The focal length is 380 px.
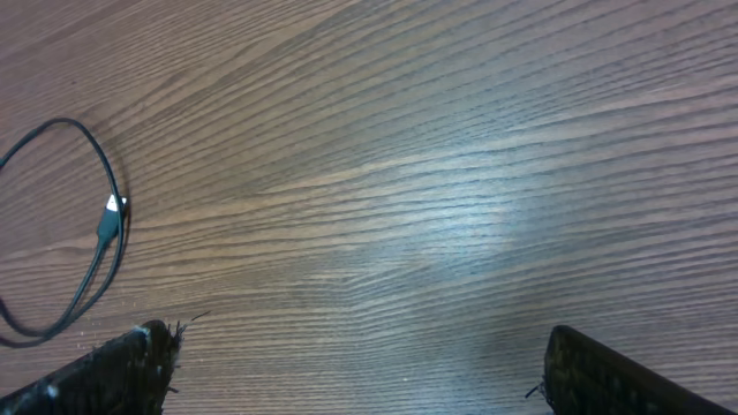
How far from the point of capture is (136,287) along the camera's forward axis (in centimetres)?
31.0

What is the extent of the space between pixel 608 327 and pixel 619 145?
0.103m

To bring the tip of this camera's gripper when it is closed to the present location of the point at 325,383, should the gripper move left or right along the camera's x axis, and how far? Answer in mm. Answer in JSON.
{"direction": "left", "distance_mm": 27}

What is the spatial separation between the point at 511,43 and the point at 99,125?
0.355 meters

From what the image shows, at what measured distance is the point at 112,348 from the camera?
0.075 metres

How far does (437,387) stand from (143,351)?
193 mm

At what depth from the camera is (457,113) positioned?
0.242m

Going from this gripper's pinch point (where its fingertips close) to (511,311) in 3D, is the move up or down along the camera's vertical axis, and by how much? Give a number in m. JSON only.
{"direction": "down", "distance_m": 0.028}

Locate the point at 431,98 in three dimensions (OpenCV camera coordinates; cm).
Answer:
(4.4, -7.1, 24.8)

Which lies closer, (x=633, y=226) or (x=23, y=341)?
(x=633, y=226)

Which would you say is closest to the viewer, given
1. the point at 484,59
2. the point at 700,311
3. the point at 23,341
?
the point at 700,311

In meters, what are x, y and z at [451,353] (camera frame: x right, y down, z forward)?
(0.053, 0.091, 0.230)

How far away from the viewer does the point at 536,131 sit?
22.6cm

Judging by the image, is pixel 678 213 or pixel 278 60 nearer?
pixel 678 213

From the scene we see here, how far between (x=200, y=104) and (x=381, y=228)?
18.6 centimetres

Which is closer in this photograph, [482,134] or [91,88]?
[482,134]

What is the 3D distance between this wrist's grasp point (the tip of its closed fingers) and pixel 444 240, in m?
0.152

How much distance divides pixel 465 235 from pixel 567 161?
0.242 feet

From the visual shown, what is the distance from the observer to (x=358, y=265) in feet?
0.831

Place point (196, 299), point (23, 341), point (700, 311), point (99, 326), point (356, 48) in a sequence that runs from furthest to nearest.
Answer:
point (23, 341)
point (99, 326)
point (196, 299)
point (356, 48)
point (700, 311)

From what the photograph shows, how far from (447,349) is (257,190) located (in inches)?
6.86

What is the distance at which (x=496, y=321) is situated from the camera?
0.224 metres

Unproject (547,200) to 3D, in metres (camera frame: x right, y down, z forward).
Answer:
(0.108, -0.003, 0.221)

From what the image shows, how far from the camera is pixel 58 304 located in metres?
0.337

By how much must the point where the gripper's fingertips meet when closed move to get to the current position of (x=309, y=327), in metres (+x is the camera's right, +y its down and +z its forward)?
(-0.039, 0.050, 0.165)

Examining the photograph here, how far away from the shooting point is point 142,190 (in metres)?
0.318

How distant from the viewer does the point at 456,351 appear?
229 mm
